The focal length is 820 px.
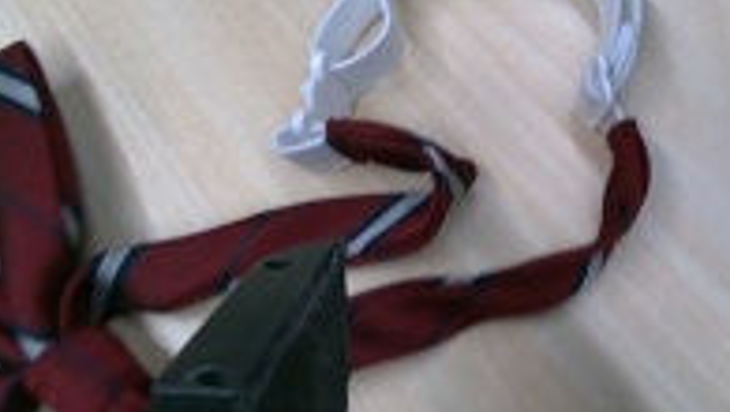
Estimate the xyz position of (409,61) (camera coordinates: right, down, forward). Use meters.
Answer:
(0.010, -0.030, 0.171)

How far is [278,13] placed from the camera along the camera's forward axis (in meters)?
0.178

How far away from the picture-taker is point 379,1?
0.169m

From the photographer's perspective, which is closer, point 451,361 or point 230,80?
point 451,361

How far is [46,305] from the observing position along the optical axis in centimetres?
15.4

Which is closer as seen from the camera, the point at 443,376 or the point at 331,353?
the point at 331,353

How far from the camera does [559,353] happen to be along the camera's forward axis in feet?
0.495

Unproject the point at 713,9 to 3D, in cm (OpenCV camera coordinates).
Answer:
(7.2, -4.1, 16.1)

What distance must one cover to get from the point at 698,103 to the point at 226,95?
0.097m

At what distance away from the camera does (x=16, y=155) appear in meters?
0.163

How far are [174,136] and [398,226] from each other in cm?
5.1

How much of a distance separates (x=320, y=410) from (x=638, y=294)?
0.085m

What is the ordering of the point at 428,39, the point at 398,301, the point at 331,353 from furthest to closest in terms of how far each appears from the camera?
the point at 428,39, the point at 398,301, the point at 331,353

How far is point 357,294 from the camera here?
0.155m

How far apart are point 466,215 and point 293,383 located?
3.43 inches

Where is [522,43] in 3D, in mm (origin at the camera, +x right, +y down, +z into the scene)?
(33, -34, 168)

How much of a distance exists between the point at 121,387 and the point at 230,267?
0.028 metres

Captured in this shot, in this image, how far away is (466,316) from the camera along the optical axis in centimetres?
15.1

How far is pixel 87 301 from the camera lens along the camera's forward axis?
0.159 meters

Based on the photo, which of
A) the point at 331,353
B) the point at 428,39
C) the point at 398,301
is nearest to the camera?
the point at 331,353

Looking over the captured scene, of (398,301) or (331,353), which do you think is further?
(398,301)

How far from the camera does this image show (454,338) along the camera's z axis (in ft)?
0.509
